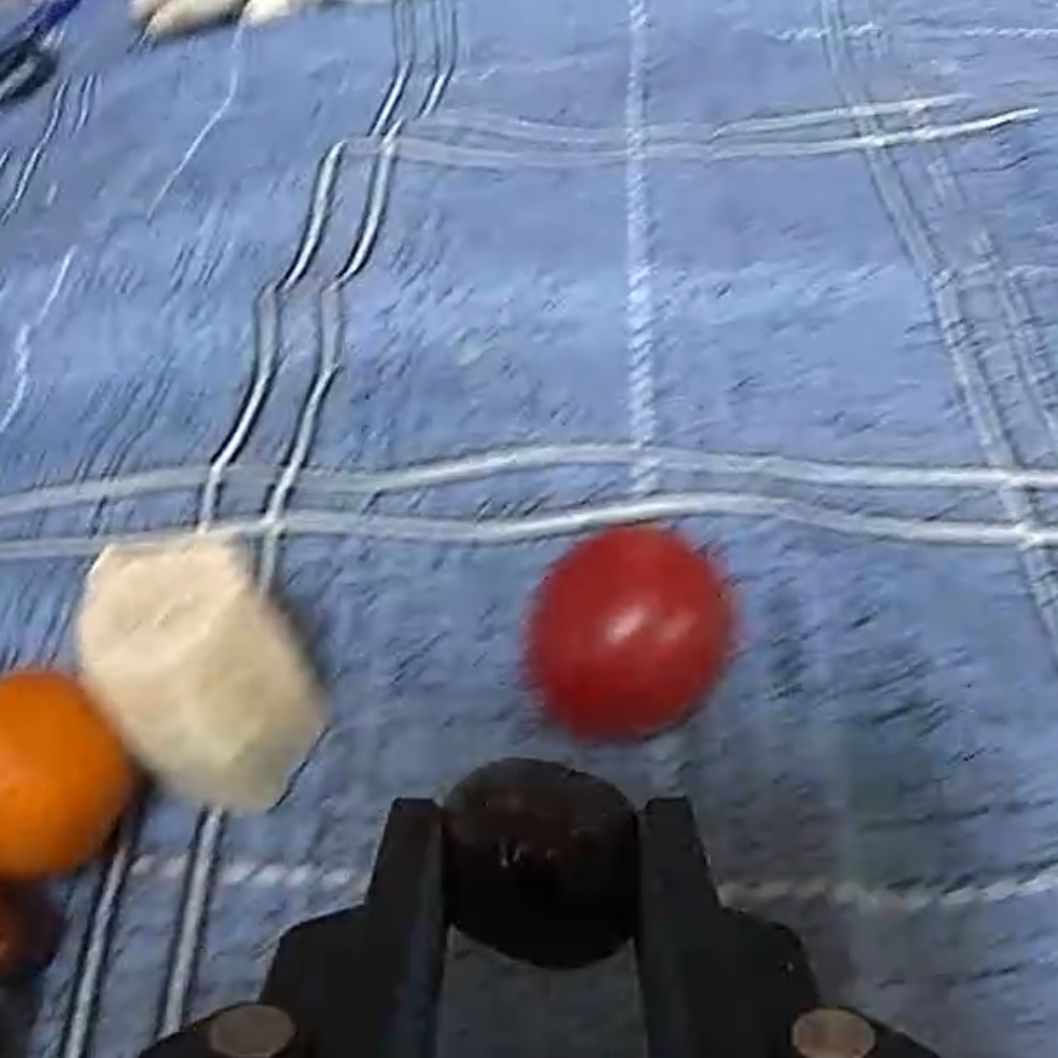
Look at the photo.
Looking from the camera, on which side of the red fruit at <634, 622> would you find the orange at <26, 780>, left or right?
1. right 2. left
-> 2. left
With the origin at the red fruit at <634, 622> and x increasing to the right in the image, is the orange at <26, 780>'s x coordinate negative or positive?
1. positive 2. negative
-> 2. negative
